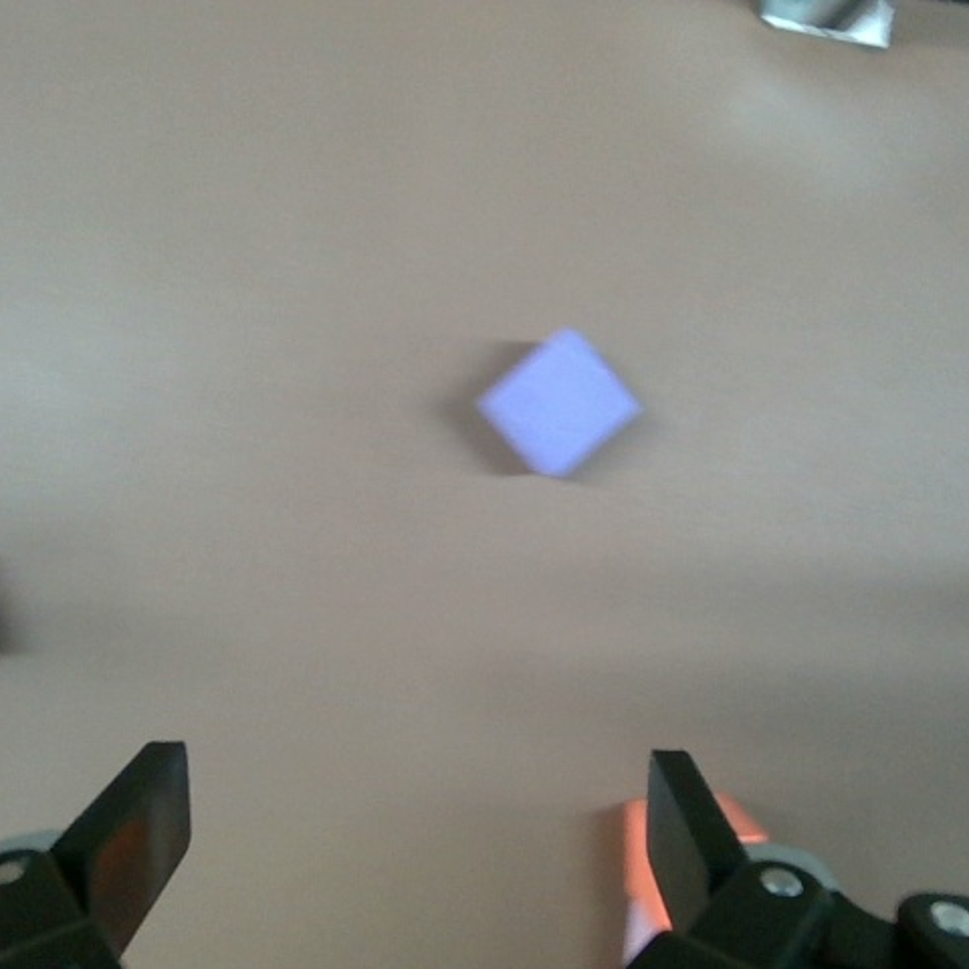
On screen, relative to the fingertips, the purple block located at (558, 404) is higher.
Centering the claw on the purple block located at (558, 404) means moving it 5.9 cm to the right and 8.7 cm up.
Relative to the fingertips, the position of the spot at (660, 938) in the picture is lower.
